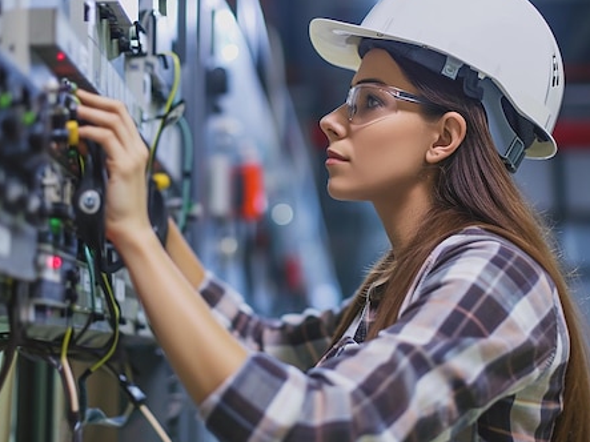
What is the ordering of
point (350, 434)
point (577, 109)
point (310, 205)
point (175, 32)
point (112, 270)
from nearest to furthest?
point (350, 434)
point (112, 270)
point (175, 32)
point (310, 205)
point (577, 109)

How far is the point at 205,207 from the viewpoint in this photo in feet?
7.37

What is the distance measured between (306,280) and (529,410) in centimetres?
577

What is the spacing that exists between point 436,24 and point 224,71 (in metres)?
1.00

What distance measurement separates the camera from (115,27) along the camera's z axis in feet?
4.17

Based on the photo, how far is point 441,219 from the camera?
4.43 ft

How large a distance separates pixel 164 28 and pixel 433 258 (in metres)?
0.71

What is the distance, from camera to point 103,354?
4.19 feet

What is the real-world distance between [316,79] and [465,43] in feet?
16.2

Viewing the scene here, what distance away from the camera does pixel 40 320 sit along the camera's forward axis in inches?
39.7

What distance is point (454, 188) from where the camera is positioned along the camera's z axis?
4.51 feet

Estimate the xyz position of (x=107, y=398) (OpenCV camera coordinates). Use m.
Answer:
(-0.36, 0.34, 1.73)

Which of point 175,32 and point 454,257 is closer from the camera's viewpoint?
point 454,257

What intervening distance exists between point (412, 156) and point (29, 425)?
89cm

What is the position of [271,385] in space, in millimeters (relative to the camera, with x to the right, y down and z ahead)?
(-25, 174, 955)

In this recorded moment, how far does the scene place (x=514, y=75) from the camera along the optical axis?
4.81ft

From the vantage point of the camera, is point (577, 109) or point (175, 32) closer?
point (175, 32)

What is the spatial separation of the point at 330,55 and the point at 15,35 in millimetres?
977

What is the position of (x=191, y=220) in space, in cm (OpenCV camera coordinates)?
(-22, 0, 193)

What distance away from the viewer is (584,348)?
4.36 ft

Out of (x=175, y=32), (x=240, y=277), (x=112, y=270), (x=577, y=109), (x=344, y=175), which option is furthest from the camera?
(x=577, y=109)

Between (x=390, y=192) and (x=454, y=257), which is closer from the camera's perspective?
(x=454, y=257)

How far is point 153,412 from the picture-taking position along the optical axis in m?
1.77
